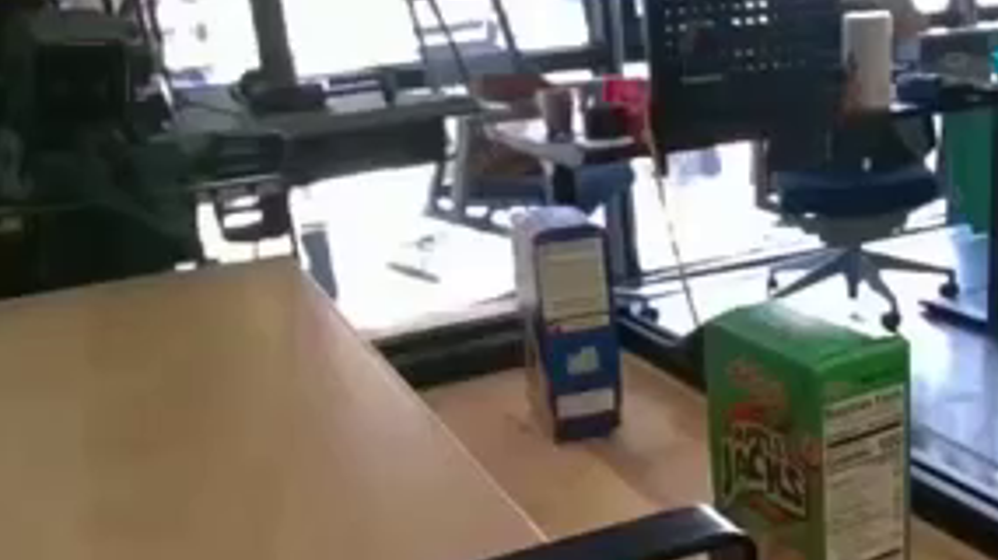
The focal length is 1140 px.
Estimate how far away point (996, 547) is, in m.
0.488
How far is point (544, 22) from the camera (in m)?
3.674
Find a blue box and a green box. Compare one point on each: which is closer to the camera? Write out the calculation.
Blue box: pixel (562, 288), depth ~ 64.4 cm
Green box: pixel (803, 376), depth ~ 38.8 cm
Compare the depths: 38.8 < 64.4
Closer to the camera: green box
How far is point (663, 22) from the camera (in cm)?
256.2
